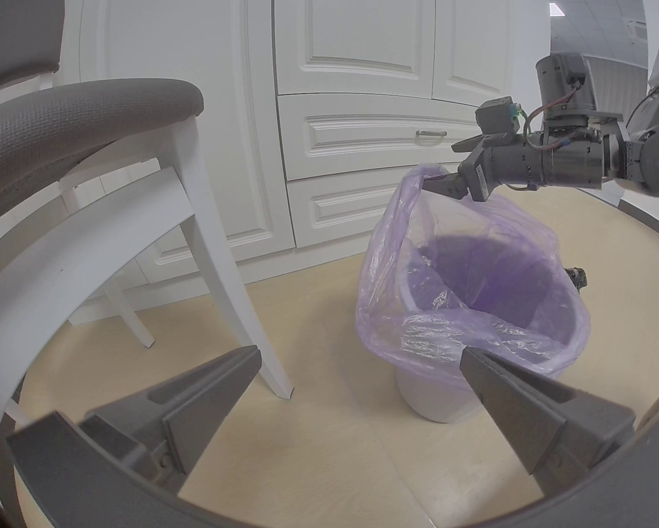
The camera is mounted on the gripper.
What depth would a depth sensor at the camera report for the spot at (x=182, y=327)? In cm, please. No need to be exact.
about 50cm
Checking: how far is the spot at (x=161, y=243) from my camera right now? In cm, please. No need to be exact.
about 45cm
Can you tell how far the spot at (x=336, y=351) is from the camera? In cm, please. No need to be exact.
about 44cm
How far away from the viewer does the spot at (x=189, y=189) sit? In cm, please. No need to be exact.
about 14cm
Could you figure out which of the spot at (x=221, y=58) and the spot at (x=317, y=289) is farther away?
the spot at (x=317, y=289)
Need depth of the spot at (x=328, y=64) from the camera. In cm, please. No need to be exact.
about 35cm
How far off is the spot at (x=317, y=289) from the spot at (x=189, y=189)? In cm, please. No need to be exact.
about 46cm
Compute the norm of the vector from the spot at (x=328, y=64) to the spot at (x=221, y=58). In cm, please. No need to be exact.
about 21cm
